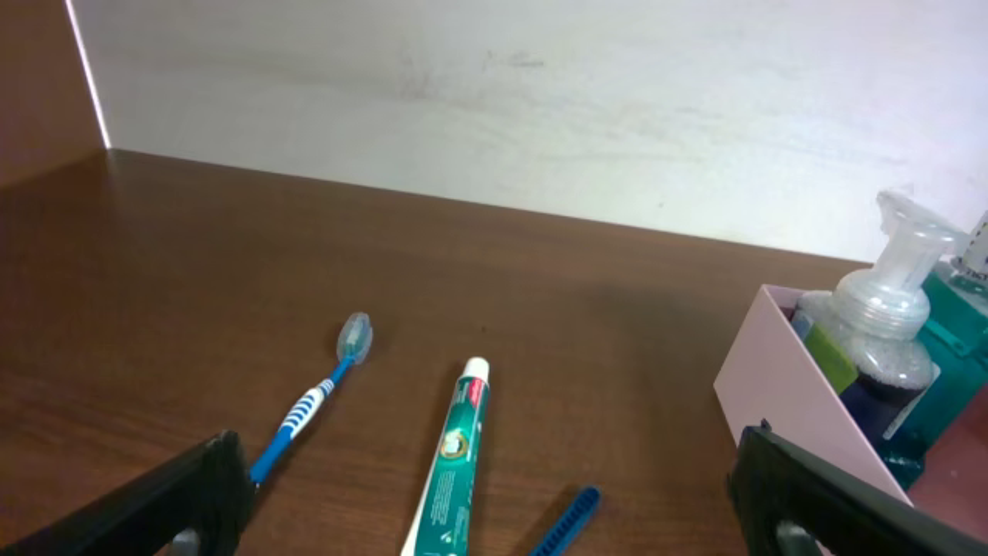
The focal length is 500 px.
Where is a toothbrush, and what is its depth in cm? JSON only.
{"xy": [358, 332], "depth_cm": 35.2}
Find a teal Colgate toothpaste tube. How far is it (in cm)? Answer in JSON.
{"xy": [440, 524], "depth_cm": 24.5}
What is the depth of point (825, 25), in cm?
49.3
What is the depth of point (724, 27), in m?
0.503
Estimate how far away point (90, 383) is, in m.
0.308
